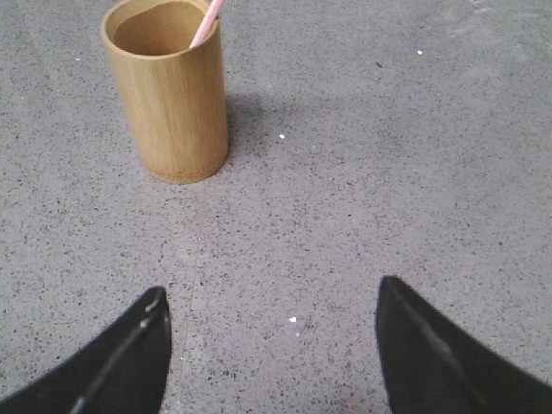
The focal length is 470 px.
[request] Between the spot at (523,126) and the spot at (40,14), which is at greater depth?
[reply] the spot at (40,14)
[request] what depth is the spot at (542,93) at
Report lengths in inches. Roughly is fine. Spell it out.
[reply] nineteen inches
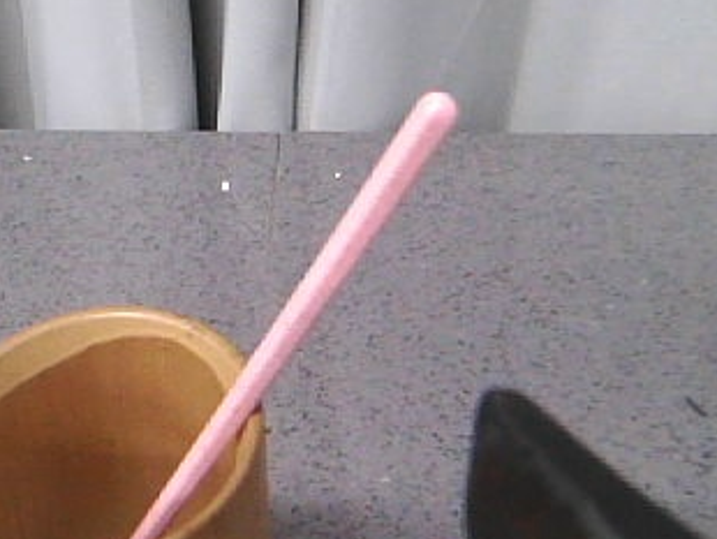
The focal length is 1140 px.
[request] Between the spot at (630,35) and the spot at (560,322), which is at greater depth?
[reply] the spot at (630,35)
[request] what depth is the spot at (491,466) at
Report lengths in inches. Roughly is fine. Spell it out.
[reply] four inches
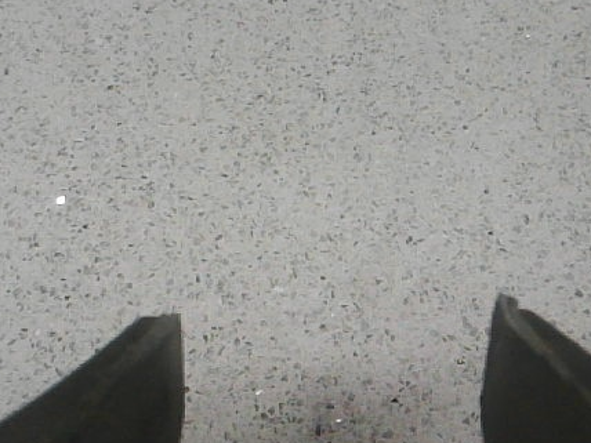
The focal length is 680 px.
[request] what depth is the spot at (390,349) at
Report lengths in inches. Roughly is fine. Spell it out.
[reply] ten inches
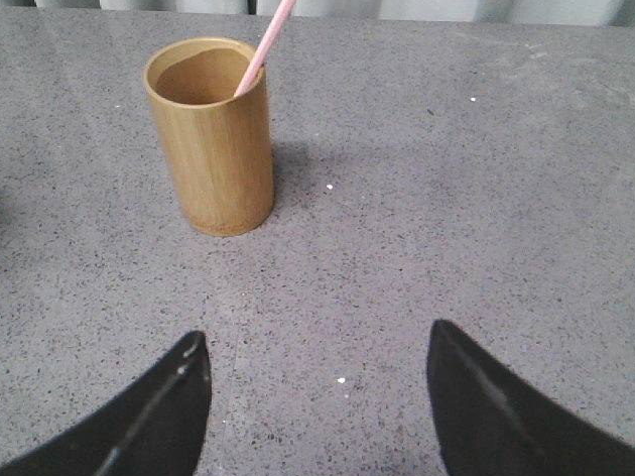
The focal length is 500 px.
[request] what depth is the spot at (521,408) at
Report lengths in inches. Roughly is fine. Spell it out.
[reply] three inches
